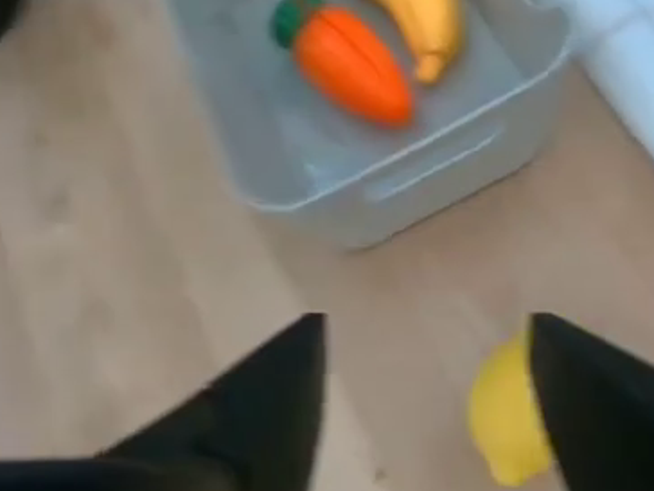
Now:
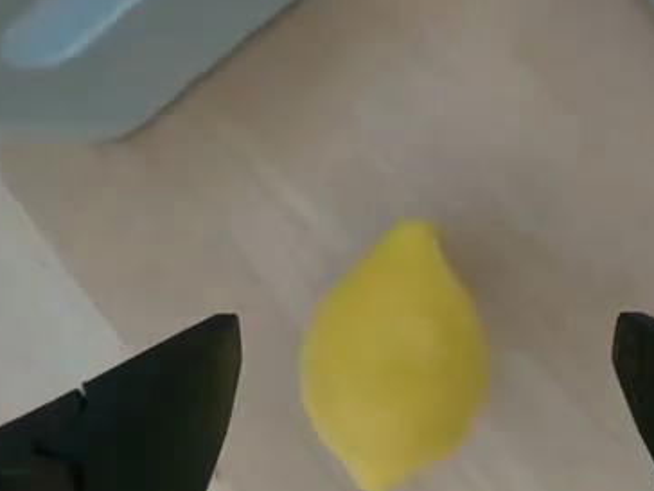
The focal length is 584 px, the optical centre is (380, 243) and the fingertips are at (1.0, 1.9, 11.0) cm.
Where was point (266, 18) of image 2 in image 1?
[461, 198]
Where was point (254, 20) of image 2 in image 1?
[462, 197]
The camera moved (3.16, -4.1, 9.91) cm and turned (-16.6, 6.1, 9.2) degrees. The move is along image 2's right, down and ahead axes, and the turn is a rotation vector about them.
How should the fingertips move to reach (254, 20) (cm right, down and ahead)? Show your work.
In image 1: (462, 197)
Lens distortion: small
Without the rotation = (462, 197) rotated by (16.6, -6.1, -9.2) degrees = (380, 11)
Disparity in x = 380 - 254 = 126 px
Pixels from centre = 380 - 380 = 0 px
Depth = (focal length * move right - pixels from centre * move ahead) / disparity = (584 * 3.16 - 0 * 9.91) / 126 = (1845.44 - 0) / 126 = 1845.44 / 126 = 14.6 cm
Right of the camera = (x - centre x) * depth / focal length = (254 - 380) * 14.6 / 584 = -3.1 cm
Down from the camera = (y - centre y) * depth / focal length = (20 - 243) * 14.6 / 584 = -5.6 cm
From the fingertips = (right, down, depth) - fingertips = (-3.1, -5.6, 14.6) - (1.0, 1.9, 11.0) = (-4.1, -7.5, 3.6) cm
Would closing now pinch that exact spot? no
